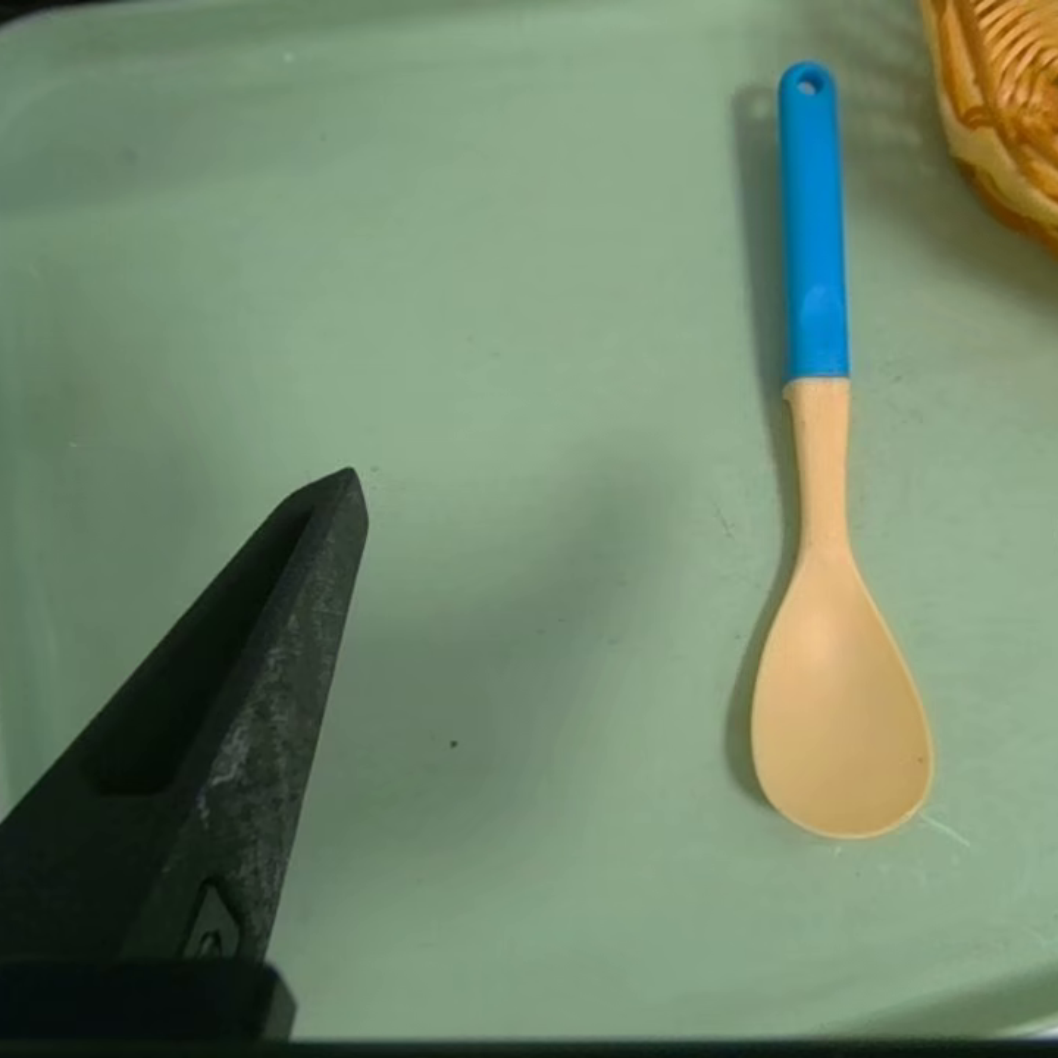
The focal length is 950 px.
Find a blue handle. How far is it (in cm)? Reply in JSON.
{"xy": [807, 90], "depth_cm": 22.9}
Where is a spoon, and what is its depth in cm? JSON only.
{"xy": [839, 722], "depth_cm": 21.6}
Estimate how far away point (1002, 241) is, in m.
0.249
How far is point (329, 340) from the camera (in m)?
0.223
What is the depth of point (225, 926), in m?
0.077
